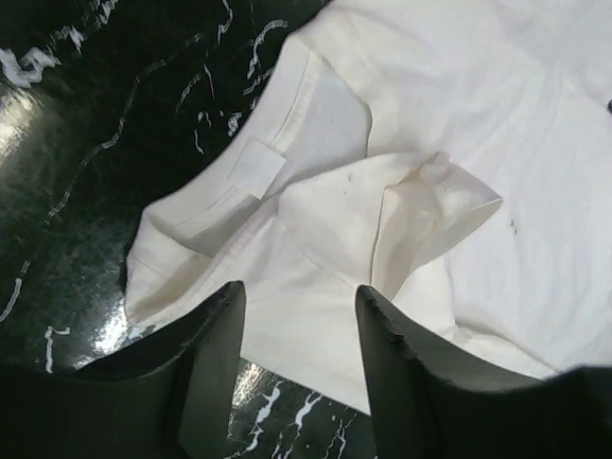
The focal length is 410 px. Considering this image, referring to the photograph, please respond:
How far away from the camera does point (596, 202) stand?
0.429m

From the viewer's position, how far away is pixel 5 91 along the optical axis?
19.5 cm

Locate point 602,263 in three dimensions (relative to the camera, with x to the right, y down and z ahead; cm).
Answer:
(33.4, 3.8, 46.0)

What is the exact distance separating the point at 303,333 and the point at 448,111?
0.199 metres

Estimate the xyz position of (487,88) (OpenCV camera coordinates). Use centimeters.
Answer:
(14.4, -11.2, 32.9)

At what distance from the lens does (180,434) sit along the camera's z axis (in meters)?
0.071

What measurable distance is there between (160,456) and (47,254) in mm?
191

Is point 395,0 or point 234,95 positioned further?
point 395,0

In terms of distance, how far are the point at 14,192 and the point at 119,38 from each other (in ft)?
0.308

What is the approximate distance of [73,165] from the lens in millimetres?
214

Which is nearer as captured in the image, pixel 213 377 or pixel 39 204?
pixel 213 377

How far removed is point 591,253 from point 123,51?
1.579 feet

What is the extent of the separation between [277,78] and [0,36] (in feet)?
0.452

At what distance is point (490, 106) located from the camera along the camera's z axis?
0.334m

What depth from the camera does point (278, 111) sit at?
0.257m

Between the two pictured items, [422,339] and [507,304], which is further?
[507,304]

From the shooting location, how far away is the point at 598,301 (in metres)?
0.474

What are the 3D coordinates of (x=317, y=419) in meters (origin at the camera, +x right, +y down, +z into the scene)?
(0.009, 0.152, 0.326)

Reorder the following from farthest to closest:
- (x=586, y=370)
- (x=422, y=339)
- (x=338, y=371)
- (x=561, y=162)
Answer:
(x=561, y=162)
(x=338, y=371)
(x=422, y=339)
(x=586, y=370)

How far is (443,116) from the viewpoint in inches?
12.38

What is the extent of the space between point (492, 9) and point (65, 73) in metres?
0.297

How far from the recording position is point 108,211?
226 mm

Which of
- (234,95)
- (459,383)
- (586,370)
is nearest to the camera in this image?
(586,370)
